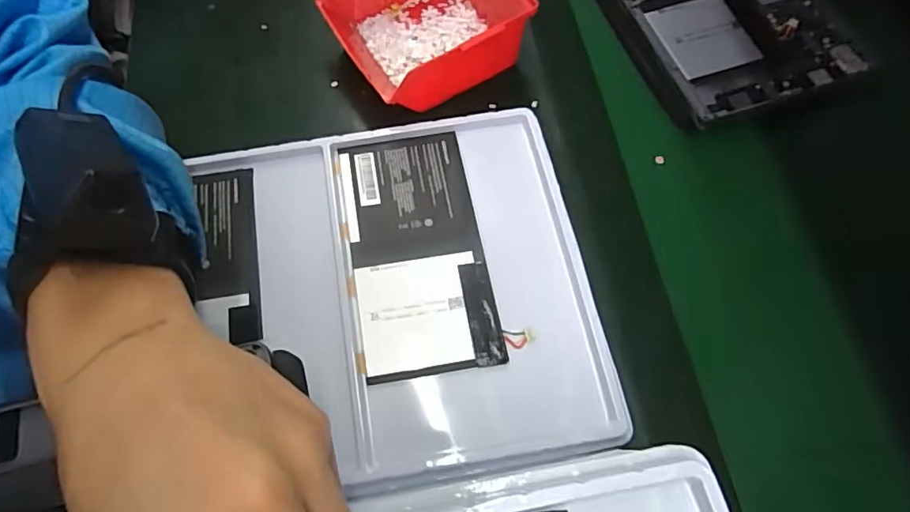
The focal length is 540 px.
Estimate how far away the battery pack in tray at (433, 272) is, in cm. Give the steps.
Edge pixels: (405, 138), (439, 373)
Actual size ≈ 16.7 cm
Size in pixels = √((439 - 405)² + (373 - 138)²) = 237 px
Distance from the camera = focal length · actual size / size in pixels = 540 · 16.7 / 237 = 38.1 cm
